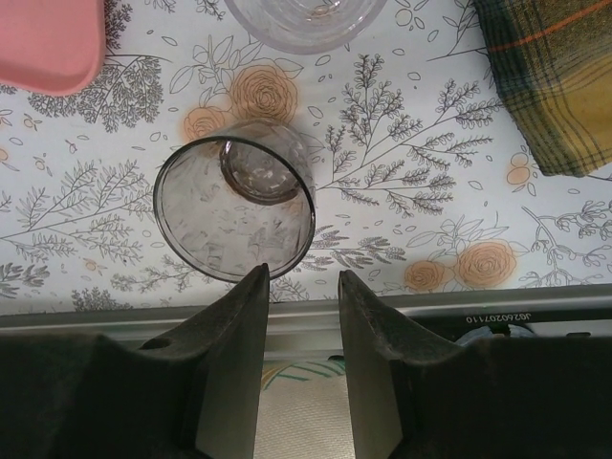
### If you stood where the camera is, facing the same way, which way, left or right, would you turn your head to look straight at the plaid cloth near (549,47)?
Right

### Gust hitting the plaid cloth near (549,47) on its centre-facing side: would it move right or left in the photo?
Right

